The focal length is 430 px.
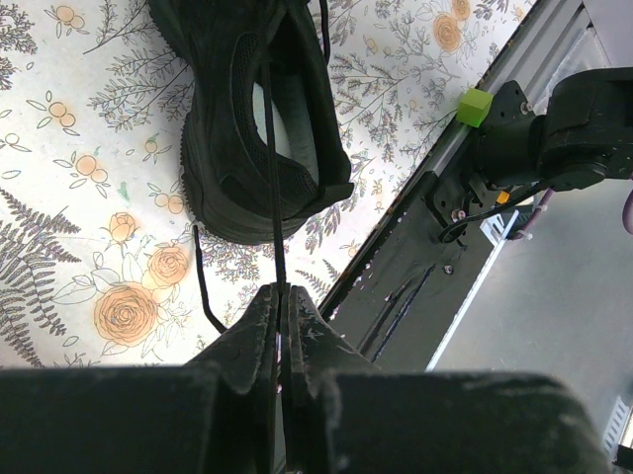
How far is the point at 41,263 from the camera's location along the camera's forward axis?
245 mm

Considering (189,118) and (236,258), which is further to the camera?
(236,258)

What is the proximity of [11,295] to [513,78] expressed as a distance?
53.5cm

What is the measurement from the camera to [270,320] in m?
0.104

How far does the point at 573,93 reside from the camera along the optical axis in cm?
35.7

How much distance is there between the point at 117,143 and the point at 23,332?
0.129m

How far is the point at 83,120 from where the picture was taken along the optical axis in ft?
0.853

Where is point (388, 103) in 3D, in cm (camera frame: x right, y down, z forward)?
(6.6, -12.5, 40.1)

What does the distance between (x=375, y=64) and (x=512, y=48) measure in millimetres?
217

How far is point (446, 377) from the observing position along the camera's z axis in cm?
3.3

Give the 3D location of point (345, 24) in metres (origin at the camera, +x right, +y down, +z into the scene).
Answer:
(0.025, -0.187, 0.376)

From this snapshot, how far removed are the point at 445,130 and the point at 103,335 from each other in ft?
1.221

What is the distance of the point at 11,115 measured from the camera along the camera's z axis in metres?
0.239

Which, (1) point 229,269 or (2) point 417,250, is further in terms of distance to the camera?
(2) point 417,250

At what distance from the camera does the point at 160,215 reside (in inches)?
11.21

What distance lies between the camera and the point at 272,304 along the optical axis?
0.380 feet

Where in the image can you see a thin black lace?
(272, 168)

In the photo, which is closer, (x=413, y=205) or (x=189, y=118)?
(x=189, y=118)
